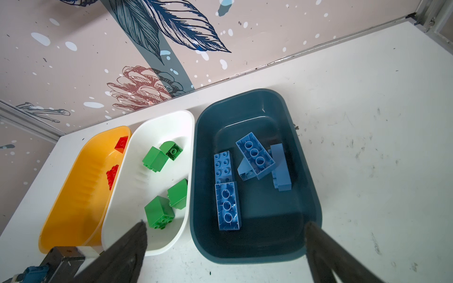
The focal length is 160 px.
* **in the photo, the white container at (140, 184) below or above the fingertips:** above
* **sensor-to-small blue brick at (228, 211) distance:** 10 inches
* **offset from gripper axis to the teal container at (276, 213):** right: 3 inches, down: 5 inches
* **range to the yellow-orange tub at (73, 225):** 14 inches
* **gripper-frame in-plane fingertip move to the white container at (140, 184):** left: 7 inches, down: 6 inches
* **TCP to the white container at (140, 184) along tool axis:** 8 inches
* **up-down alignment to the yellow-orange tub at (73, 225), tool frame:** down: 9 inches
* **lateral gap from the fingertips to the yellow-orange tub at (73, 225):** left: 13 inches
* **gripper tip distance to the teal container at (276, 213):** 7 inches
